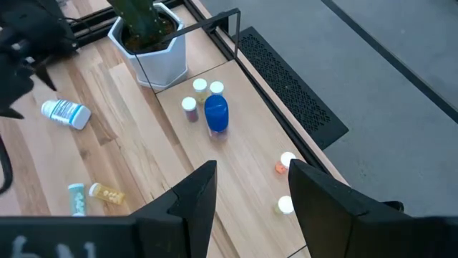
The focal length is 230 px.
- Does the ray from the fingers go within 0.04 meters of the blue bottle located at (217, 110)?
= No.
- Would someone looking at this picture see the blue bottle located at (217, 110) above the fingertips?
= Yes.
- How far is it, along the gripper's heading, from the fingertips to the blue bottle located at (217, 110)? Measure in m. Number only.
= 0.282
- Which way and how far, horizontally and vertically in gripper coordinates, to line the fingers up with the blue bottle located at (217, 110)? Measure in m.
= left 0.034 and down 0.049
